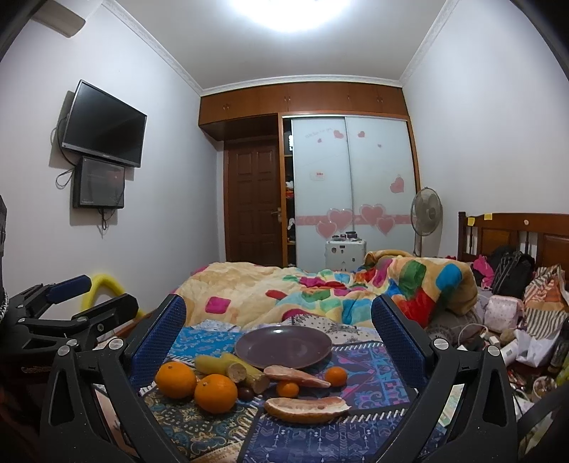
Estimate the true distance between the surface at (322,211) and the surface at (388,342). [m] Round it.
2.2 m
depth from camera for the surface at (236,99)
[m] Round it.
2.3 m
Is the surface at (322,211) nearer to the point the photo was taken from than the surface at (239,151)?
Yes
I'm checking: the surface at (388,342) further than 0.03 m from the camera?
Yes
Could you tell me how far apart the surface at (411,178) and the surface at (306,306) really are in m? Round it.
2.1 m
